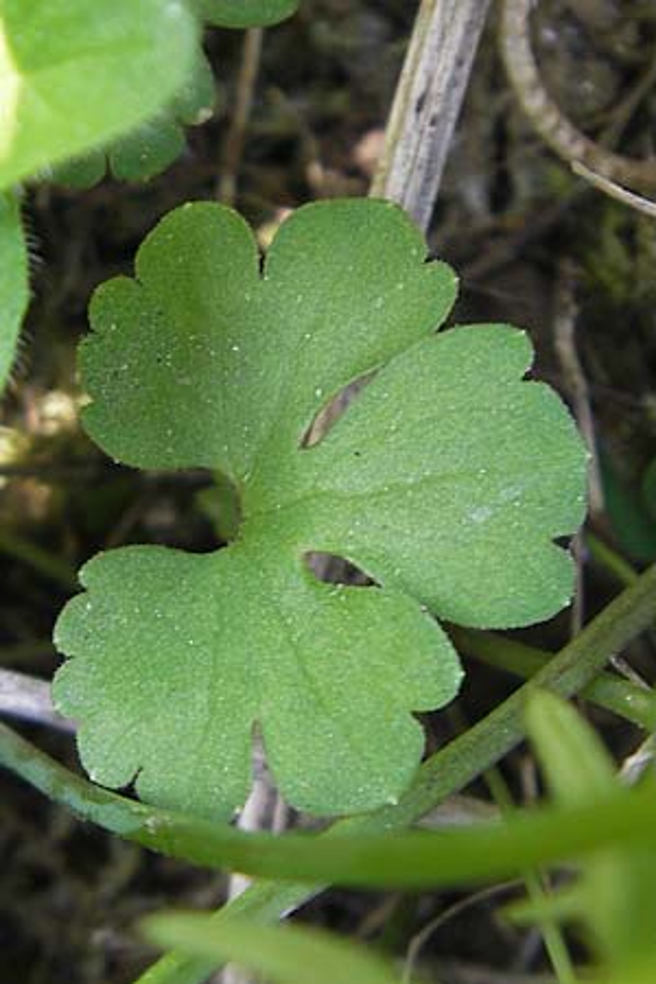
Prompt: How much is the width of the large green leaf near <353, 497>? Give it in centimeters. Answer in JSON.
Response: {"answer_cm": 2.5}

